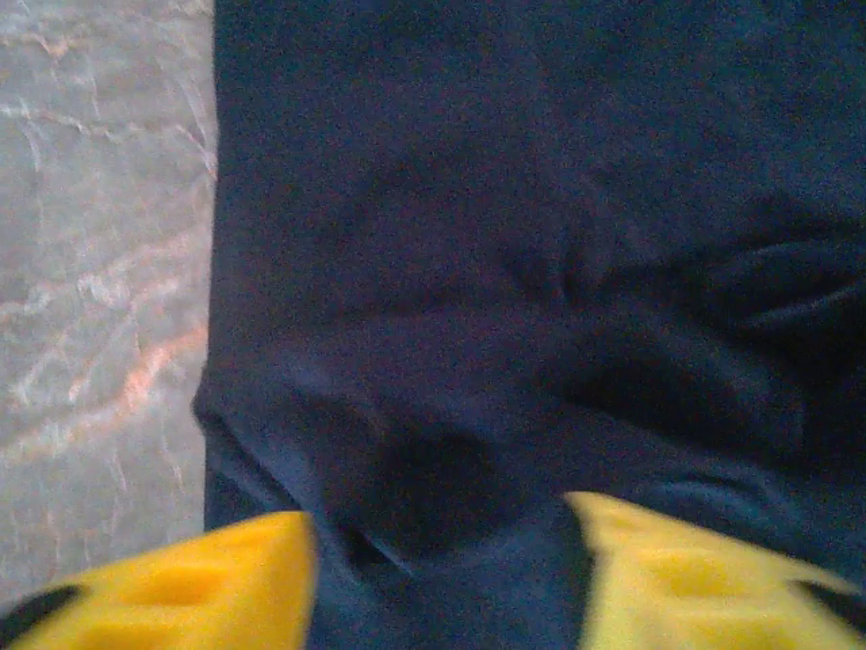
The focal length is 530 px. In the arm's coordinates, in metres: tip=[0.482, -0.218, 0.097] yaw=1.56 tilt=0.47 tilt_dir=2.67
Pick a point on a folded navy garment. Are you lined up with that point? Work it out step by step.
Folded navy garment: at (541, 271)
Spot straight below the gripper: (389, 442)
Error right in the image ≈ 0.046 m
Error up in the image ≈ 0.049 m
Image right, in the arm's axes = (cos(yaw), sin(yaw)) = (cos(1.56), sin(1.56)) = (0.011, 1.000)
Image up, in the arm's axes = (-sin(yaw), cos(yaw)) = (-1.000, 0.011)
Move = error right × image right + error up × image up = 0.046 × (0.011, 1.000) + 0.049 × (-1.000, 0.011) = (-0.048, 0.047) m
Target = tip + move = (0.482, -0.218) + (-0.048, 0.047) = (0.434, -0.171) m
Distance to move = √((-0.048)² + 0.047²) = 0.067 m
Lined up (within 0.02 m)? 0.067 ≥ 0.02, so no
